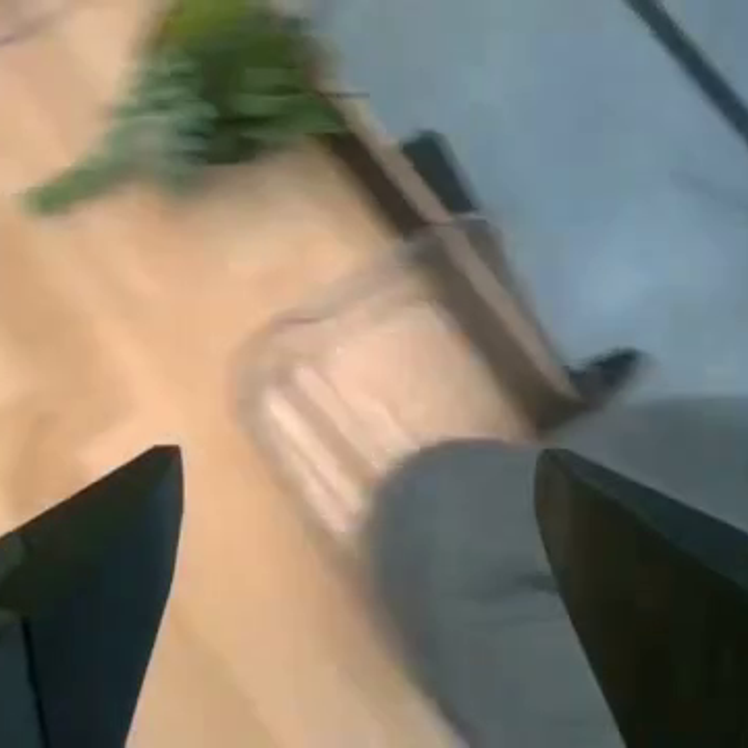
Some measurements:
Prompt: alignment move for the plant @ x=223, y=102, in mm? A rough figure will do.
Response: left 57 mm, up 67 mm

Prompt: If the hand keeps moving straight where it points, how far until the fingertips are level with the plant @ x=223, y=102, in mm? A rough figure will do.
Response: approx. 304 mm

